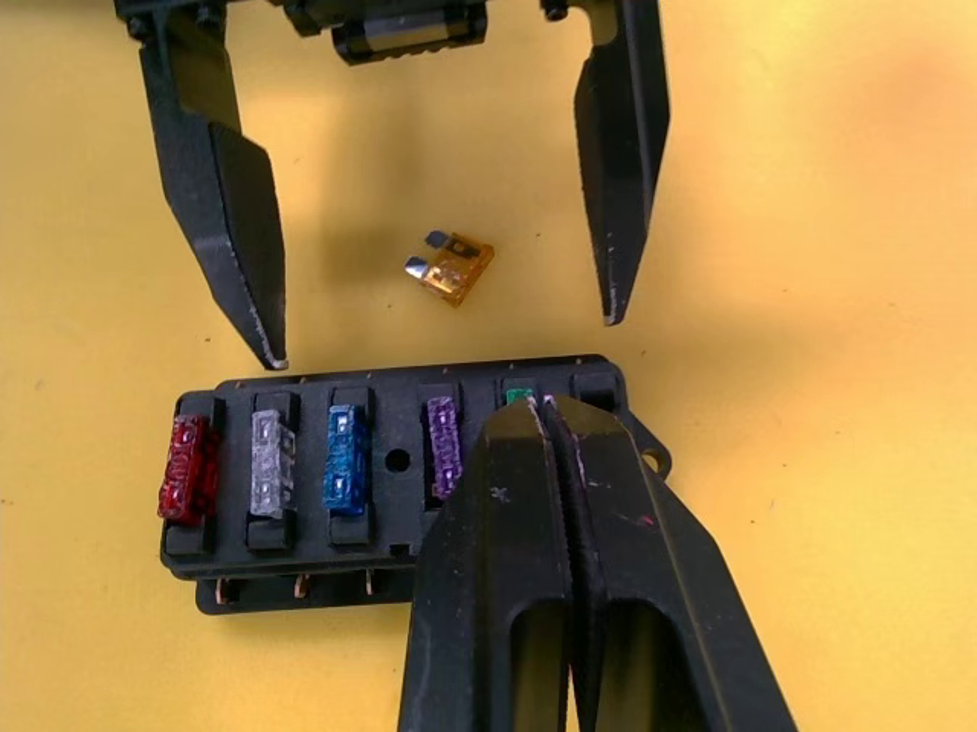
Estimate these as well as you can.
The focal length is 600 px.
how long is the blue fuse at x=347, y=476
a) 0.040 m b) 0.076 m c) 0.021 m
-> c
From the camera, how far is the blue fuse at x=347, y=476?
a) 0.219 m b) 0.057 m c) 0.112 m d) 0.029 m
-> c
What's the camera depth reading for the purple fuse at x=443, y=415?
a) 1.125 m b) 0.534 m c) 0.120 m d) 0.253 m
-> c
